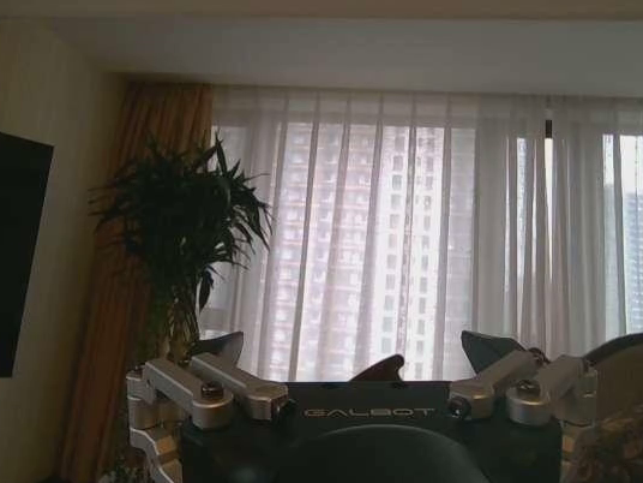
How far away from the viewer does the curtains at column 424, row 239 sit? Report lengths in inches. 102.4 inches
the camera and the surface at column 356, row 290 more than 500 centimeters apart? No
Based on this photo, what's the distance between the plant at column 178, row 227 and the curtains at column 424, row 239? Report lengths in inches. 52.5 inches
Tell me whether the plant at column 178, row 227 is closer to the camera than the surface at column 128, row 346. Yes
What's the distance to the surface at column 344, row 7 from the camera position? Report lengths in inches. 75.2 inches
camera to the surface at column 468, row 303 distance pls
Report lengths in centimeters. 252.0 centimeters
